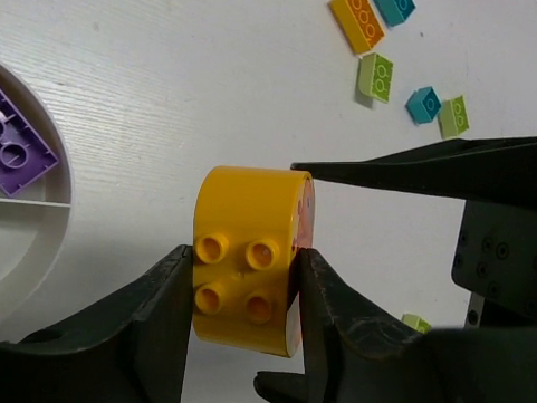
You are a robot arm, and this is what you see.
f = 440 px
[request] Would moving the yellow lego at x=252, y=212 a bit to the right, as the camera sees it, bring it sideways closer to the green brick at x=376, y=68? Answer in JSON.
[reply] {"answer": "yes"}
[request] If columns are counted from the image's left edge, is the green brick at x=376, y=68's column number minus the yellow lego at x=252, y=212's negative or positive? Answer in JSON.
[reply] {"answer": "positive"}
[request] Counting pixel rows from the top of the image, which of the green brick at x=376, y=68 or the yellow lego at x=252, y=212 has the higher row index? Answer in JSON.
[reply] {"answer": "the yellow lego"}
